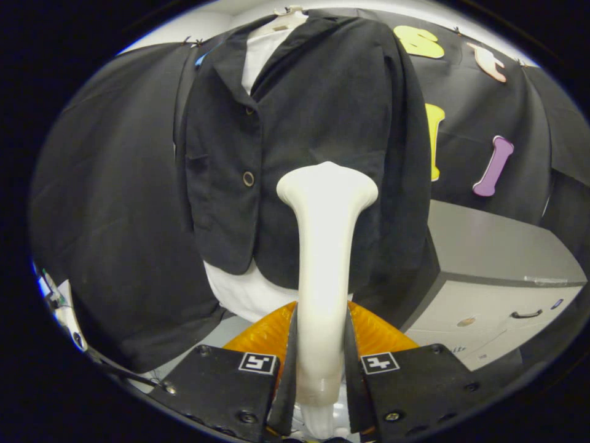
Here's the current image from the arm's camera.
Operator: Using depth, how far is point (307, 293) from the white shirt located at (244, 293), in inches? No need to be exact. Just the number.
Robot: 11
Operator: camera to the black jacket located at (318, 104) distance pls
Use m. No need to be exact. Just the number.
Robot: 0.22
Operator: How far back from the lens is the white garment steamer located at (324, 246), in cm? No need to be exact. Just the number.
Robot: 13
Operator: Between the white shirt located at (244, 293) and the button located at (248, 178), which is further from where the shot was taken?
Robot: white shirt
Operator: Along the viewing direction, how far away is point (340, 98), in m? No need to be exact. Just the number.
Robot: 0.21
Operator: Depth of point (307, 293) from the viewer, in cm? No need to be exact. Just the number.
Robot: 12
